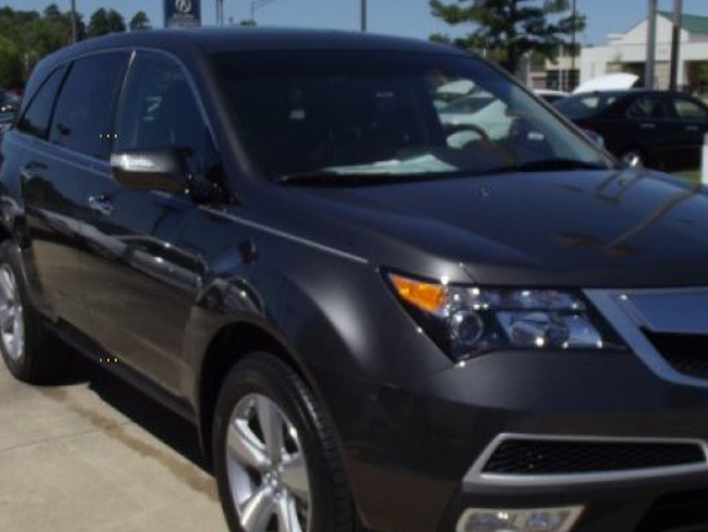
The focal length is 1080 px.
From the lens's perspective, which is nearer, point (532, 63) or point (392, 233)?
point (392, 233)

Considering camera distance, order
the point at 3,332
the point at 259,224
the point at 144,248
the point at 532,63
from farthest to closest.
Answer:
1. the point at 532,63
2. the point at 3,332
3. the point at 144,248
4. the point at 259,224

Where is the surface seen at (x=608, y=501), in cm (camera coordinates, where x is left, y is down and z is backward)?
(-65, 60, -270)

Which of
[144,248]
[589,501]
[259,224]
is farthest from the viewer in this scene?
[144,248]

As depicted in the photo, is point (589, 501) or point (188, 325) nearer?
point (589, 501)

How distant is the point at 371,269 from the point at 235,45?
1612 mm

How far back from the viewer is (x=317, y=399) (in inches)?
118

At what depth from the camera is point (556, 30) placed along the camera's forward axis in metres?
48.7

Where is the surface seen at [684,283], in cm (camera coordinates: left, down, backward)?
(-88, 5, -284)

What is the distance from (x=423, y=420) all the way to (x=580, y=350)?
0.44 m

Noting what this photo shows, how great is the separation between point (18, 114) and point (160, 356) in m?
2.52

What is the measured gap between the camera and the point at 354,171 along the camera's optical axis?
3.69 m

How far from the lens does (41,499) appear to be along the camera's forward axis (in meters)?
4.22

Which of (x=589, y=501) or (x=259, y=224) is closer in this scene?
(x=589, y=501)

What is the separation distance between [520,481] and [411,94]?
1950mm

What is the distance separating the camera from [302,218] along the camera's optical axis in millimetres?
3235

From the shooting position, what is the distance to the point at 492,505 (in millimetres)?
2685

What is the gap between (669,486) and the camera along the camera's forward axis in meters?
2.73

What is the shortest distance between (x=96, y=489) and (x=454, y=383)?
215 centimetres

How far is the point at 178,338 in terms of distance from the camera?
149 inches

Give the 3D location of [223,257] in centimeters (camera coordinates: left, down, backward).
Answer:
(42, -3, -346)

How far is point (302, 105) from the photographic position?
3.91m

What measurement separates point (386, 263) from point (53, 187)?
102 inches
